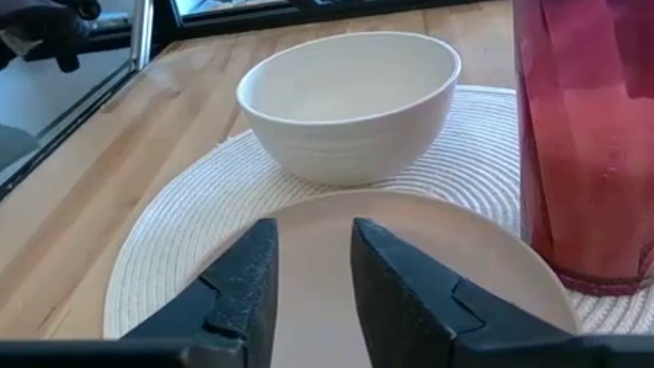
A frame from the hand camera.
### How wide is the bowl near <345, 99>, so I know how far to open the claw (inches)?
4.9

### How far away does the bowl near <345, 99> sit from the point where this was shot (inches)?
15.2

